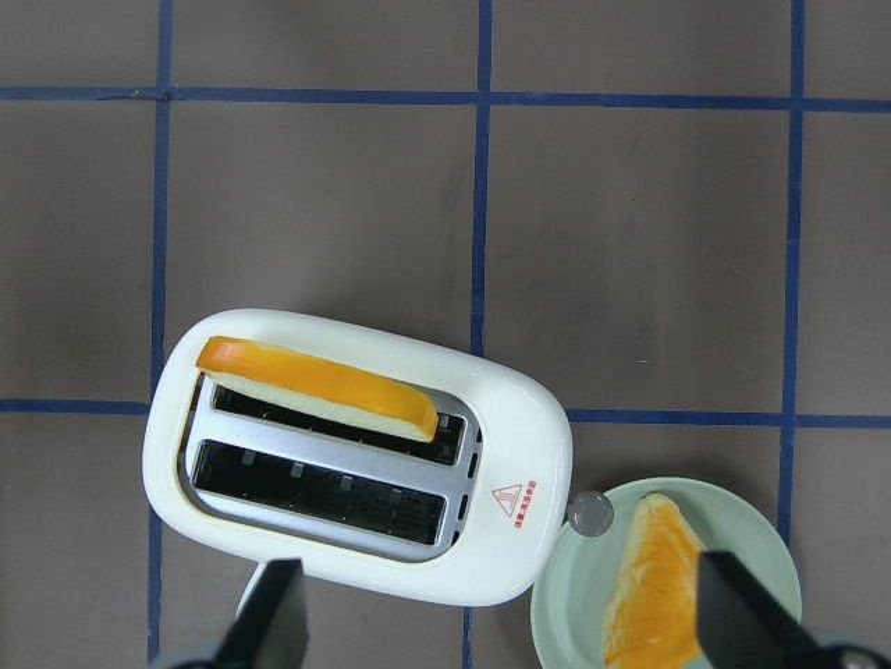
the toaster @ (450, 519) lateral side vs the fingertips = left
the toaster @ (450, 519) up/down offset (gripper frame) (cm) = 5.3 down
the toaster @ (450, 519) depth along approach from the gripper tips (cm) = 17.1
